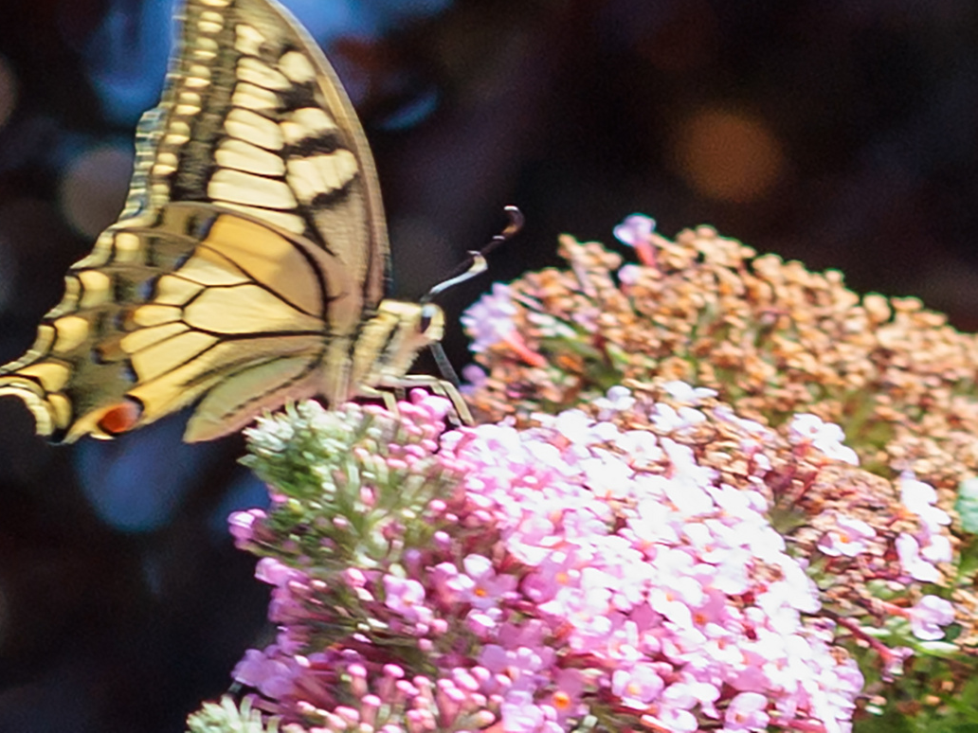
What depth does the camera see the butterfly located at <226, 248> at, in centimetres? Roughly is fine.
17 cm.
